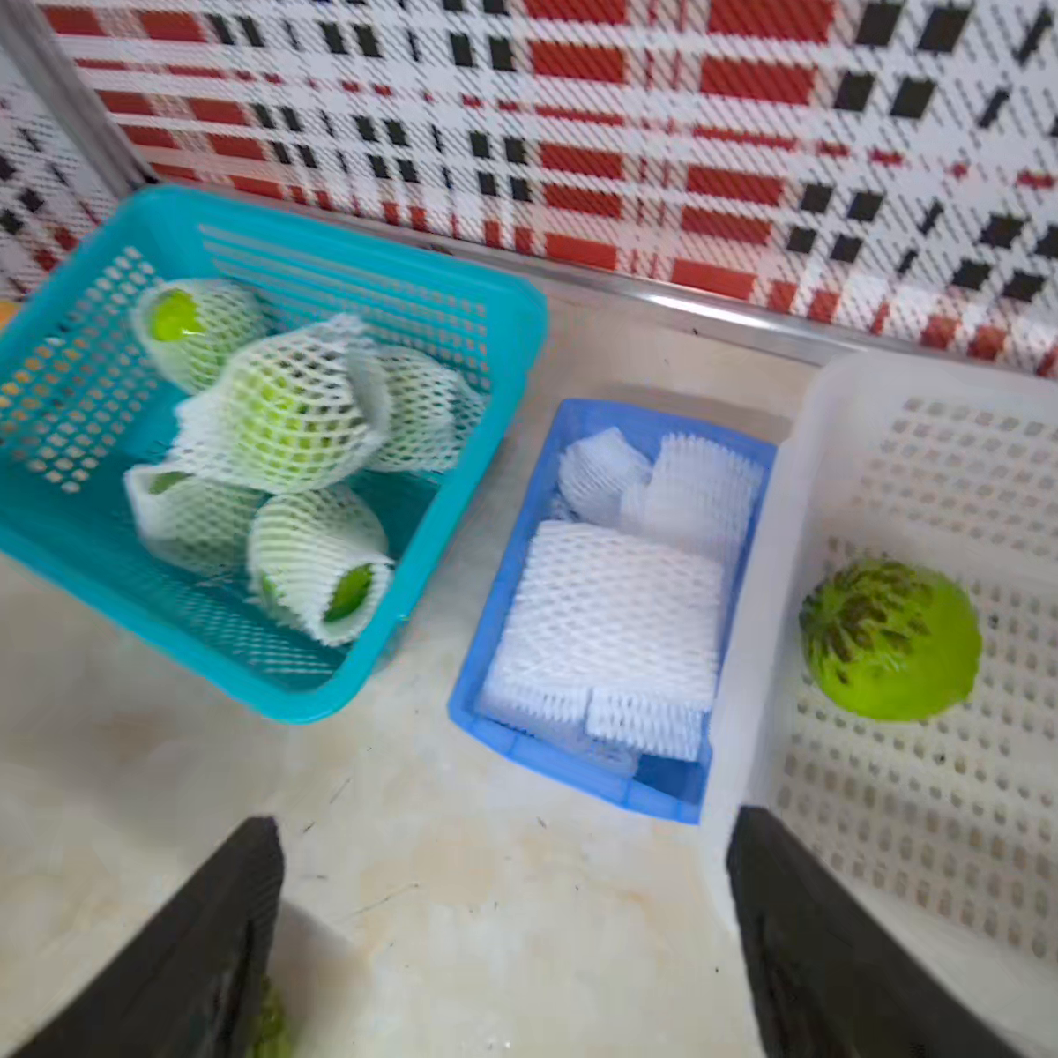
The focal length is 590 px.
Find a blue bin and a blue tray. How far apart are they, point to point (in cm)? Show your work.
Blue bin: pixel (55, 413), depth ≈ 43.0 cm
Blue tray: pixel (630, 791), depth ≈ 27.3 cm
Offset across the image ≈ 42.6 cm
Depth offset = 43.0 - 27.3 = 15.7 cm
Distance = √(offset across the image² + depth offset²) = √(42.6² + 15.7²) = 45.4 cm
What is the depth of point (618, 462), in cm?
36.8
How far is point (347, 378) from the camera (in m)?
0.314
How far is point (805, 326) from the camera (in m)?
0.457
